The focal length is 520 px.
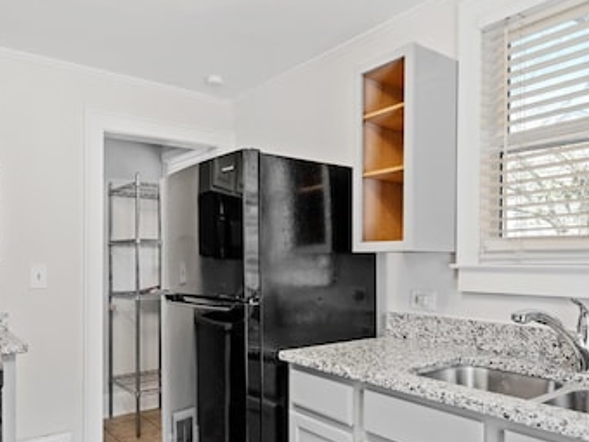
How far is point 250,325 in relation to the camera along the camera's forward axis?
6.54 ft

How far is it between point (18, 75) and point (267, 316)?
6.62 feet

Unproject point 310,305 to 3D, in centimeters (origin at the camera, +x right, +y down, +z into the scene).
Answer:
(7, 36, 219)

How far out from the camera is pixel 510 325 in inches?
78.0

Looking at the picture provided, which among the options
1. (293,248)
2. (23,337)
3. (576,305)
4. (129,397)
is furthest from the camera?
(129,397)

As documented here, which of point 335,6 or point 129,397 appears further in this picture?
point 129,397

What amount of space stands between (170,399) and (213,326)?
55 cm

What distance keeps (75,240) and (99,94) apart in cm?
89

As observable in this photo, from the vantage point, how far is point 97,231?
10.1 ft

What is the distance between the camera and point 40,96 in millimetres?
2936

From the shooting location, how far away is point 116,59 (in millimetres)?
2982

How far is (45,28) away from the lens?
2.59 m

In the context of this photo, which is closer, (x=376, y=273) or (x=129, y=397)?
(x=376, y=273)

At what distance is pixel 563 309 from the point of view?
6.08 ft

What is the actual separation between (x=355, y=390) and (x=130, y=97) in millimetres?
2376

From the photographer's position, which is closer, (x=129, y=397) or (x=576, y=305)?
(x=576, y=305)

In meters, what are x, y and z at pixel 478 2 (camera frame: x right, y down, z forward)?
(0.74, -0.87, 2.16)

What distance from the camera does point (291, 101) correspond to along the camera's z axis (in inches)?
124

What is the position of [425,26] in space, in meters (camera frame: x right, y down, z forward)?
(0.58, -0.86, 2.39)

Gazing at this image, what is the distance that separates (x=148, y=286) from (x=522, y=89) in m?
3.12

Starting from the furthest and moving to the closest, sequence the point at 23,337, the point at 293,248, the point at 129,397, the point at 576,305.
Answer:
the point at 129,397 > the point at 23,337 > the point at 293,248 > the point at 576,305

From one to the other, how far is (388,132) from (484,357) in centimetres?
102

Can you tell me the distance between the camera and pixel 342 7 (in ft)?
7.92
